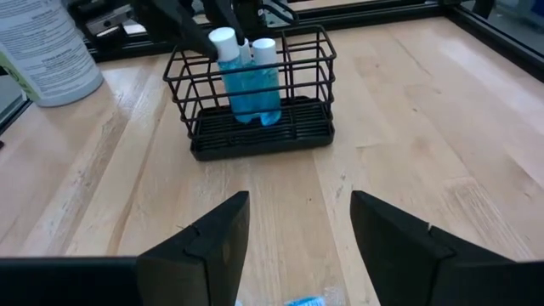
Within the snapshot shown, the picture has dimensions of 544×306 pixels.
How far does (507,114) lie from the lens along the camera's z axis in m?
0.304

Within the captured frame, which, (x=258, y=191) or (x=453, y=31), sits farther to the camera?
(x=453, y=31)

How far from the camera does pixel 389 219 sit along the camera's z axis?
0.077 meters

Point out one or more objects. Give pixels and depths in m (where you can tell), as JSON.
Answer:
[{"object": "white cap", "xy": [264, 52], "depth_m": 0.257}, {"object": "small black wire holder", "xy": [255, 127]}]

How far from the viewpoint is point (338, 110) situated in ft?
1.108

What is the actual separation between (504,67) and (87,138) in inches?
22.20

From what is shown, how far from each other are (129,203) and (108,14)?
171 millimetres

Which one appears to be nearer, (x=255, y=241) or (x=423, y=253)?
(x=423, y=253)

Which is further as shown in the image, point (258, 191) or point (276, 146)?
point (276, 146)

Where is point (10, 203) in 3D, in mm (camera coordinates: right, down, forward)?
(-275, 51, 284)

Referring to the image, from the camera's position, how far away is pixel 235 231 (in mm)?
79

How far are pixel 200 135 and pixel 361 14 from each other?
39.8 centimetres

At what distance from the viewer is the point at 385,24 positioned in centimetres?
50.5

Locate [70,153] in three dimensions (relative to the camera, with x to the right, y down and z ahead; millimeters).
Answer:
(-250, -1, 333)

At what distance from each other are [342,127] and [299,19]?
0.303m

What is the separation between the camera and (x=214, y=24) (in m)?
0.257

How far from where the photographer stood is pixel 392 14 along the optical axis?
499 millimetres

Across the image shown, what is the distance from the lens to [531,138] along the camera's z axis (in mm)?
276
